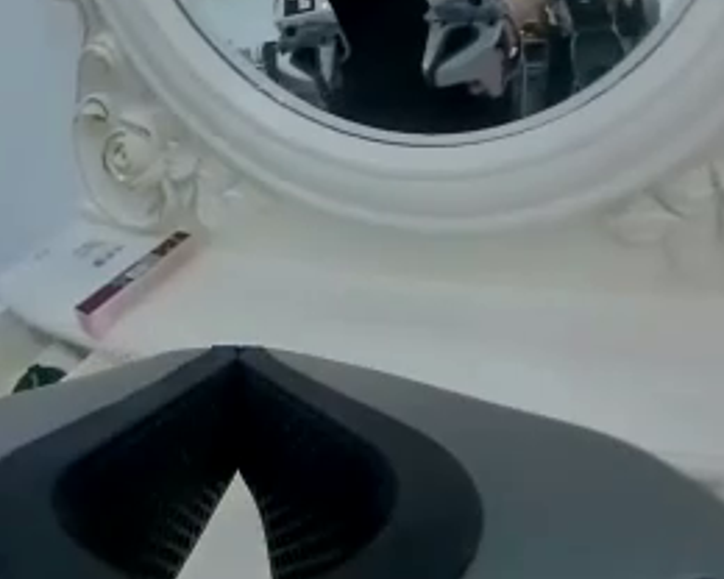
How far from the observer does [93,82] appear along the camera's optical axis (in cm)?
29.1

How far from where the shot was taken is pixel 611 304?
286 millimetres

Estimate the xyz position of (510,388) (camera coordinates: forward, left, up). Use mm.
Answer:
(246, -81, -56)

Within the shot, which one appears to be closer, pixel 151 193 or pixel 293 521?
pixel 293 521

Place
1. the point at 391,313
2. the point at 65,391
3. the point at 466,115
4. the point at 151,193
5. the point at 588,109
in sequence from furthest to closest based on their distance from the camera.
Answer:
the point at 151,193, the point at 391,313, the point at 466,115, the point at 588,109, the point at 65,391

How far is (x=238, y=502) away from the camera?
284 mm

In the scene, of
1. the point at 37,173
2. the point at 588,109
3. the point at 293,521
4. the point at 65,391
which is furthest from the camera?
the point at 37,173

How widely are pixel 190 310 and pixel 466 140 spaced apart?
229mm

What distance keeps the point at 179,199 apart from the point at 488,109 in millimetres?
261

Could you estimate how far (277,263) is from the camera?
1.136 ft

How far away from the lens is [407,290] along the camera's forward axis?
0.318 metres

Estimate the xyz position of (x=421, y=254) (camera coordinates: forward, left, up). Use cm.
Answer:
(30.6, -4.2, 2.3)

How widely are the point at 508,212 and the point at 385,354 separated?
0.369 feet

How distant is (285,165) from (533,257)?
0.177 m

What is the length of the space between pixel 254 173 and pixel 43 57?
1.069 feet

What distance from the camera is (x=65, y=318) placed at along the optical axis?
0.926 feet

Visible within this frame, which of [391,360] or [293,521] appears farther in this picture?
[391,360]

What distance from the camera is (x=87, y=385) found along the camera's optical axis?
0.266ft

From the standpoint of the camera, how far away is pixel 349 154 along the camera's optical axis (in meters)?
0.272

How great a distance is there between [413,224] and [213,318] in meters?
0.154

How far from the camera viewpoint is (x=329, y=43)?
0.258m

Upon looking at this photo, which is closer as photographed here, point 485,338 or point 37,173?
point 485,338

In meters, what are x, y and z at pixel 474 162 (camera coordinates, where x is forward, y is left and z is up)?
(0.256, -0.072, 0.074)
